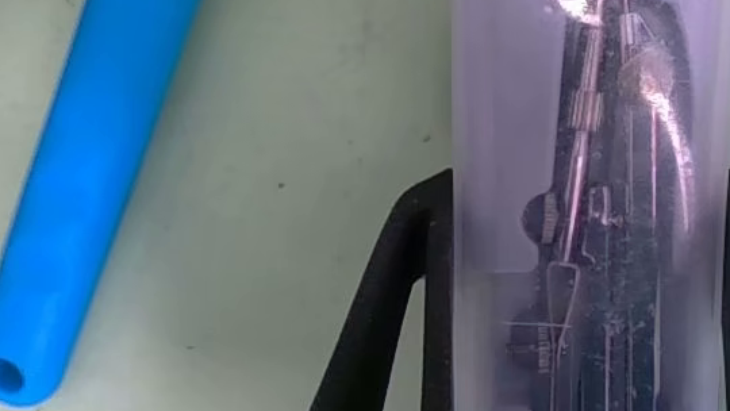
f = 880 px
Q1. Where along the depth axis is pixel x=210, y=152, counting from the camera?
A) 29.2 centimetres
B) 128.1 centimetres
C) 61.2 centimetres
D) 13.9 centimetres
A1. D

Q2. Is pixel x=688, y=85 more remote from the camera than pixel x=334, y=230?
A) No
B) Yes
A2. A

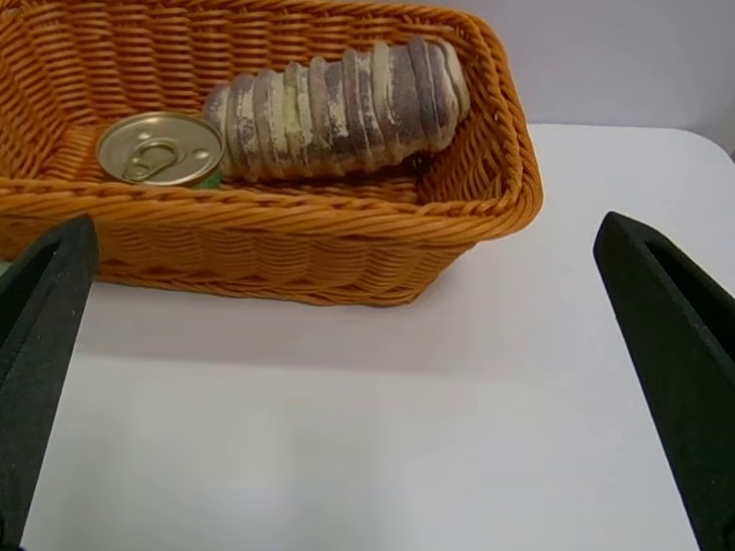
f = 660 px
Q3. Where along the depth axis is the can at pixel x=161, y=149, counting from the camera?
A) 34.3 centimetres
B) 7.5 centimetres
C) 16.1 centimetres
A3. A

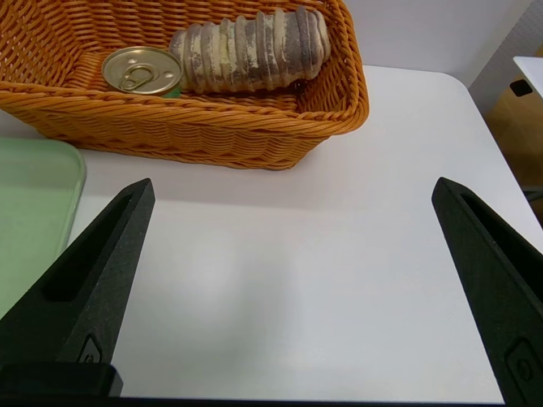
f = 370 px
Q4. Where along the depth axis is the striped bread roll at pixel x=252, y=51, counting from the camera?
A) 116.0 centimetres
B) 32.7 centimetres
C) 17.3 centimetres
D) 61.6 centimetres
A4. B

